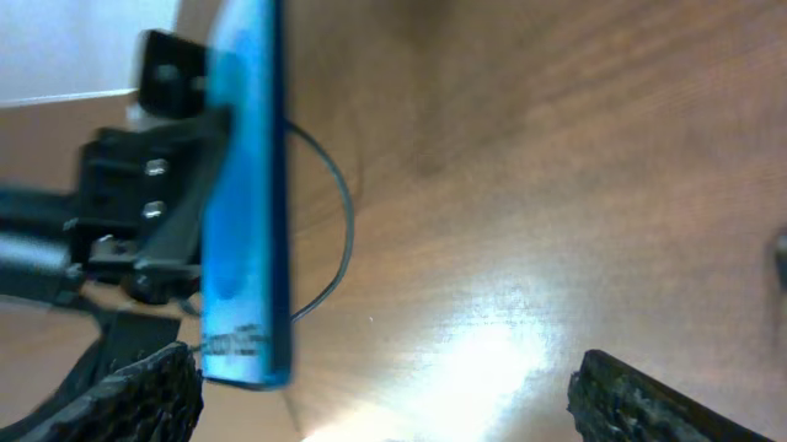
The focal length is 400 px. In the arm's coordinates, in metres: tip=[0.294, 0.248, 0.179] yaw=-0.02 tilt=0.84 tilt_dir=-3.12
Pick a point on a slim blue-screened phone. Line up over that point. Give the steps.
Slim blue-screened phone: pixel (247, 329)
Going straight down, the gripper lands at: (658, 183)
Gap right in the picture ≈ -0.045 m
Gap up in the picture ≈ -0.009 m
Picture right, in the arm's axes = (cos(yaw), sin(yaw)) = (cos(-0.02), sin(-0.02)) = (1.000, -0.020)
Picture up, in the arm's axes = (-sin(yaw), cos(yaw)) = (0.020, 1.000)
Move = gap right × picture right + gap up × picture up = -0.045 × (1.000, -0.020) + (-0.009) × (0.020, 1.000) = (-0.045, -0.008) m
Target = tip + move = (0.294, 0.248) + (-0.045, -0.008) = (0.249, 0.240) m
Distance to move = √((-0.045)² + (-0.008)²) = 0.046 m
Lined up before moving (within 0.02 m)? 0.046 ≥ 0.02, so no
